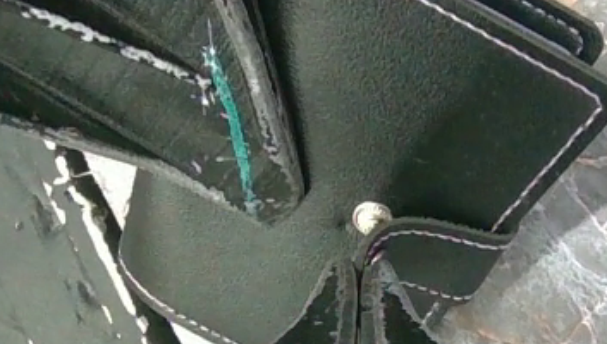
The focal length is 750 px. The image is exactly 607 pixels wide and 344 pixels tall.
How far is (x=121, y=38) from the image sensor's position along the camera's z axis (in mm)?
137

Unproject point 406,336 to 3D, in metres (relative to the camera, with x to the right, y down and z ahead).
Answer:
(0.014, 0.022, 0.100)

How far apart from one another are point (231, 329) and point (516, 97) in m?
0.086

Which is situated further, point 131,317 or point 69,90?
point 131,317

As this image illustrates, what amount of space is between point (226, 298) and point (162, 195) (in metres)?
0.028

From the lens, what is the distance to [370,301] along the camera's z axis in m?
0.117

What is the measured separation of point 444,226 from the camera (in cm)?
14.9

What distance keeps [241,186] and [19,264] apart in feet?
0.377

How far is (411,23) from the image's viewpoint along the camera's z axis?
13.2 centimetres

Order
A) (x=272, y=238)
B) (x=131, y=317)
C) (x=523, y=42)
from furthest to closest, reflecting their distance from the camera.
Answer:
(x=131, y=317) > (x=272, y=238) > (x=523, y=42)

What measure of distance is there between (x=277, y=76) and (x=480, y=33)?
3.9 cm

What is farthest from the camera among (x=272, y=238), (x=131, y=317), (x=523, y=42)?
(x=131, y=317)

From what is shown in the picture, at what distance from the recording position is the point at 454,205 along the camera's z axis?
14.9cm

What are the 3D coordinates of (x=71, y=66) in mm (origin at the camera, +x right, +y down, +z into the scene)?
(-42, -19, 140)

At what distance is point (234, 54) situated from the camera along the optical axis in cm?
13.7

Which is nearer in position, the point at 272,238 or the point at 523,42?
the point at 523,42

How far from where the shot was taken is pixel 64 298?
0.230 m

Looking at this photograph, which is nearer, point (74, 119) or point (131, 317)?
point (74, 119)

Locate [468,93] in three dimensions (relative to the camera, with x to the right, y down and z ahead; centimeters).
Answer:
(3.1, -1.4, 13.6)

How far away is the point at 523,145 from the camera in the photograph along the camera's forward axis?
0.456 ft

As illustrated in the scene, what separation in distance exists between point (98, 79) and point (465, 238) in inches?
3.07

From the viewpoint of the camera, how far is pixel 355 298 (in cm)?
12.0

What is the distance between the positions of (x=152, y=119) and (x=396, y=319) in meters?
0.066
